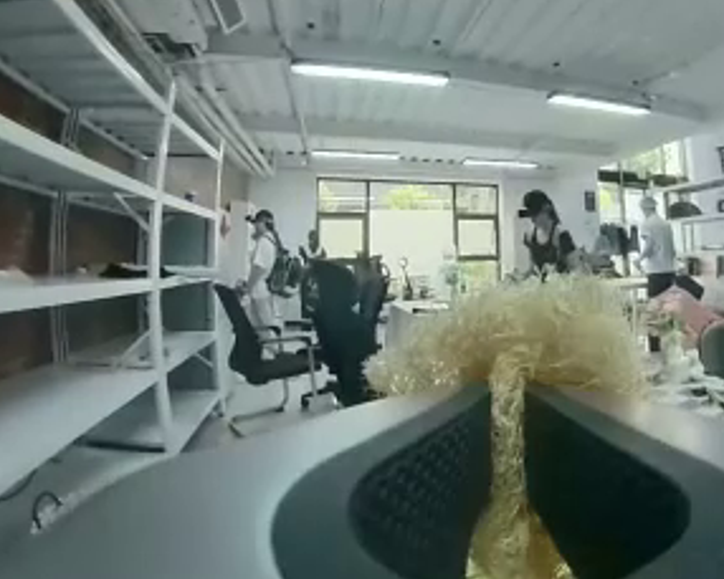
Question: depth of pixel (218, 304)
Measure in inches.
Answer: 120.5 inches

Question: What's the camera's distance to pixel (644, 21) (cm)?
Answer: 187.2 centimetres

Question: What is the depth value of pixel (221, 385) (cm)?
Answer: 309.8 centimetres

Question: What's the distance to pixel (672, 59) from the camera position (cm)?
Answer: 224.5 centimetres

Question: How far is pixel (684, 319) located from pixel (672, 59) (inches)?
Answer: 118.2 inches

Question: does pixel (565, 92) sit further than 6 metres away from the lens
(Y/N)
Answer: N

